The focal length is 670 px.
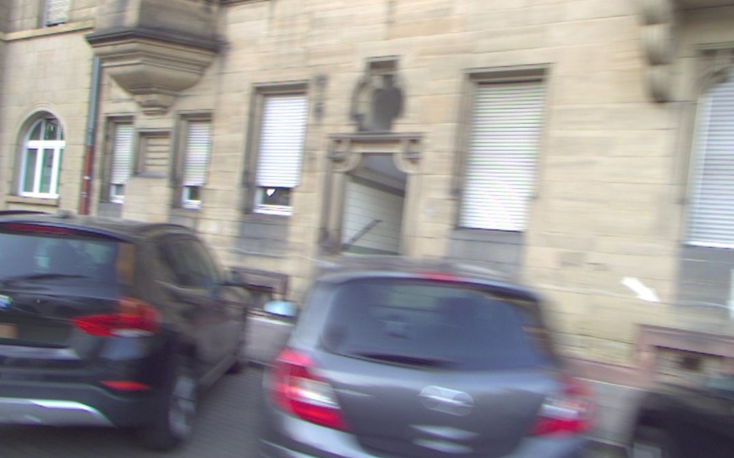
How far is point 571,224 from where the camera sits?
8.48 metres

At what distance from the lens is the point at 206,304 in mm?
5440

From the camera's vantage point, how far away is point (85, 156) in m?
15.0

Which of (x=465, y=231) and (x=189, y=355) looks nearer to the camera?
(x=189, y=355)

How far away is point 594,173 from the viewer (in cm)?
838

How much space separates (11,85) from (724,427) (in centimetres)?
1764

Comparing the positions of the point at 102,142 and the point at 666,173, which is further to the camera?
the point at 102,142

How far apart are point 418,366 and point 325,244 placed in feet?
26.2

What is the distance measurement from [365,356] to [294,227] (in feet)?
27.5

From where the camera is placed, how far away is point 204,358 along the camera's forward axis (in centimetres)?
541

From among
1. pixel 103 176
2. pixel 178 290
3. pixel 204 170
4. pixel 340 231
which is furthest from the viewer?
pixel 103 176

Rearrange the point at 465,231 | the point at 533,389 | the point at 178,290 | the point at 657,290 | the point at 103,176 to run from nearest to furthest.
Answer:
the point at 533,389 < the point at 178,290 < the point at 657,290 < the point at 465,231 < the point at 103,176

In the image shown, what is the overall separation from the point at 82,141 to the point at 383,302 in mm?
13534

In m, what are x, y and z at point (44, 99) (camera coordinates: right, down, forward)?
(-7.24, -2.76, 16.12)

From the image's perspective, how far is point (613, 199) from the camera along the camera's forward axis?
322 inches

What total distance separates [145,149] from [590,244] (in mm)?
9380

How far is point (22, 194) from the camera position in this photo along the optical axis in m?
16.8

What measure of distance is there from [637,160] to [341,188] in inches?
185

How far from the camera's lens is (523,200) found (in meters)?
9.16

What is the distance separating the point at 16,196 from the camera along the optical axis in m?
16.8

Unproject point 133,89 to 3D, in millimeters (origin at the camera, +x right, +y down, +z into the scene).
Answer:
(-4448, -2536, 13608)

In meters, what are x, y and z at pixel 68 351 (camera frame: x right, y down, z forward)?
(-1.73, 0.69, 4.01)

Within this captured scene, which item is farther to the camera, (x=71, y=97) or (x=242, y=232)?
(x=71, y=97)
